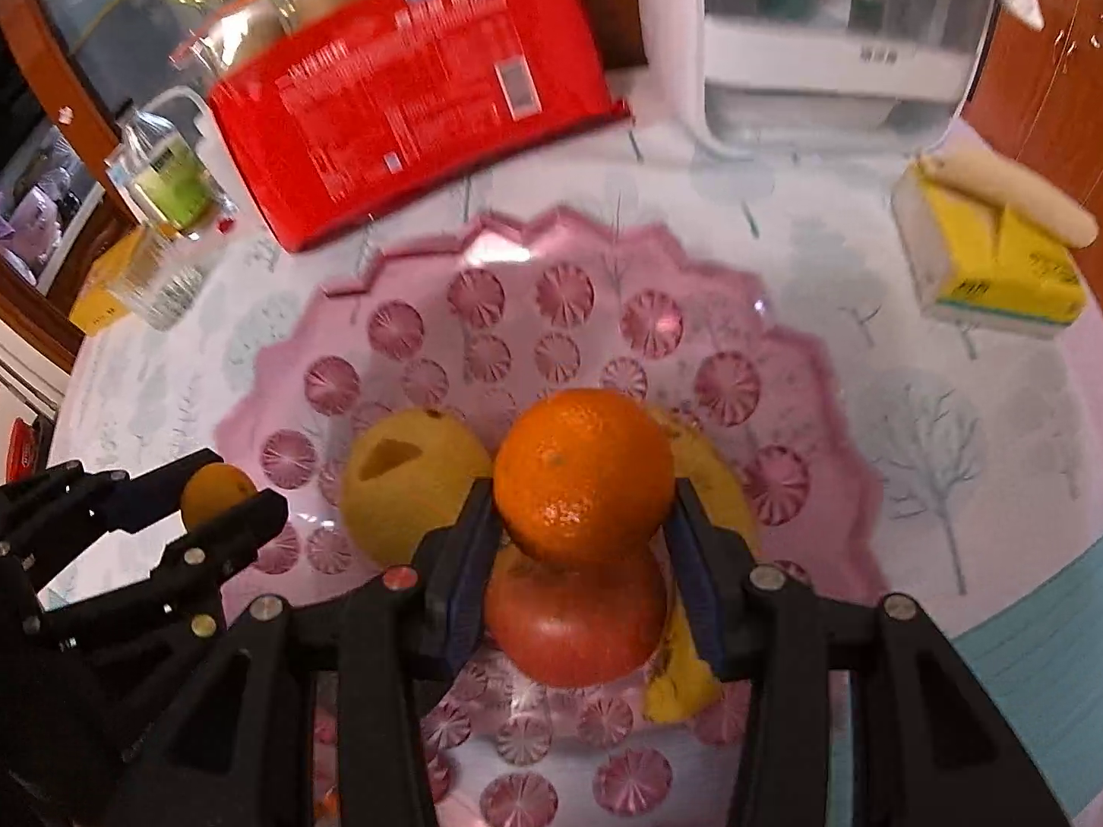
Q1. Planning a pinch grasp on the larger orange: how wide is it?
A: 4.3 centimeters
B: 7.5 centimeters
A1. A: 4.3 centimeters

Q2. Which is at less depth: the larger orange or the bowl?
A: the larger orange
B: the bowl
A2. A: the larger orange

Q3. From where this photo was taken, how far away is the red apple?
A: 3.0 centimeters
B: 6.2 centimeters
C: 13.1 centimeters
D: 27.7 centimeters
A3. C: 13.1 centimeters

